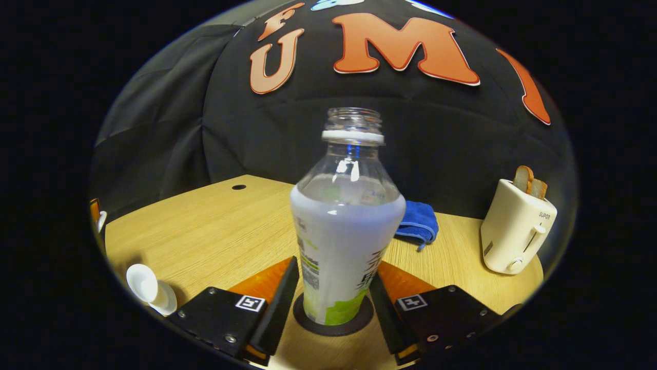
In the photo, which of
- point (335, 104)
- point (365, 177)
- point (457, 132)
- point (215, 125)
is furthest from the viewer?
point (215, 125)

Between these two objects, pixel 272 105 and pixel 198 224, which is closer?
pixel 198 224

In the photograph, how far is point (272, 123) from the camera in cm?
48.5

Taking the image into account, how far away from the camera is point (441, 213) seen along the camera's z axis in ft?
1.176

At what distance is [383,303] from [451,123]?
15.08 inches

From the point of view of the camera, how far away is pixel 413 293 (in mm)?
75

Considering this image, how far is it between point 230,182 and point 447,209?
0.736m

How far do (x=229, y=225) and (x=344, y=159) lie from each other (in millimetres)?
329

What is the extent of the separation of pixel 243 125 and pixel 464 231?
0.793 metres

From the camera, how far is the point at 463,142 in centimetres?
26.2

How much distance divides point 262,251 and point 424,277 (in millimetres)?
256

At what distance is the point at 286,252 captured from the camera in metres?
0.239

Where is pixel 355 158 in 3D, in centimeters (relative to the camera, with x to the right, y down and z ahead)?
(1.2, -1.6, 7.2)

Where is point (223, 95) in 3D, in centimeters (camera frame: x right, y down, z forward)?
(-43.8, -43.5, 46.5)

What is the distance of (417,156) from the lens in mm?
330

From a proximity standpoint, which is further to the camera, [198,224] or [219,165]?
[219,165]

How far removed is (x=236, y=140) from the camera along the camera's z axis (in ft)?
1.838

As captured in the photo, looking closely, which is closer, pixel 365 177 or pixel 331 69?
pixel 365 177

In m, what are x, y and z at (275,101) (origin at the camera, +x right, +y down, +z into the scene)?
(-0.178, -0.325, 0.448)

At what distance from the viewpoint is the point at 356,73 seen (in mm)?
305

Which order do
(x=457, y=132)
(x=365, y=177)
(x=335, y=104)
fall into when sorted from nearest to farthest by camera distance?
1. (x=365, y=177)
2. (x=457, y=132)
3. (x=335, y=104)

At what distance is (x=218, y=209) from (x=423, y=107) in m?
0.568

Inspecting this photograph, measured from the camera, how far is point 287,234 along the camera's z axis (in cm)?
28.8
